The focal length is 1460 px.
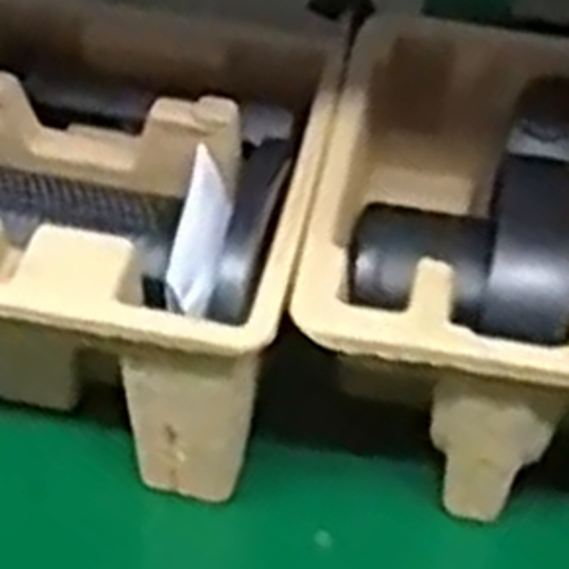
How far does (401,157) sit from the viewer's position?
1.738ft

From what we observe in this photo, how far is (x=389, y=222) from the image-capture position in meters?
0.50

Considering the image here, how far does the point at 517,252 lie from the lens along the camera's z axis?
1.520 ft

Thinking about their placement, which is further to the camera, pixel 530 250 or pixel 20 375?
pixel 20 375

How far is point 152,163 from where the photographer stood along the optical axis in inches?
19.65

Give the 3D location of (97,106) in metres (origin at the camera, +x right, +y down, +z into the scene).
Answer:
(-0.068, -0.065, 0.526)

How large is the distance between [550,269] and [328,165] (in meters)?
0.08

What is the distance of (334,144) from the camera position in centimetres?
47.6

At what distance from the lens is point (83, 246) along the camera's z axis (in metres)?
0.45

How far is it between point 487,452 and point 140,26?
0.626 feet

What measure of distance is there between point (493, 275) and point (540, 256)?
0.62 inches

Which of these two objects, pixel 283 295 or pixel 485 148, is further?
pixel 485 148

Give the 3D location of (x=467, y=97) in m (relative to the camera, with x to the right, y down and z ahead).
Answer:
(0.062, -0.064, 0.506)

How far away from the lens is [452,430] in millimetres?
474

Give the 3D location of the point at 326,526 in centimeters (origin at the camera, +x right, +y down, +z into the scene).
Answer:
(1.4, 8.4, 51.5)

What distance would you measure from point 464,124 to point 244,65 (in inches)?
3.16

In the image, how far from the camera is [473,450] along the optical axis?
47.7cm

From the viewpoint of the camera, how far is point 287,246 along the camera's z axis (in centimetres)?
45.2

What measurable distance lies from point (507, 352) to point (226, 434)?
0.10 meters

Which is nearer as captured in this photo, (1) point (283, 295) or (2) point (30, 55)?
(1) point (283, 295)

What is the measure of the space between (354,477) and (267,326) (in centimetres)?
10.9
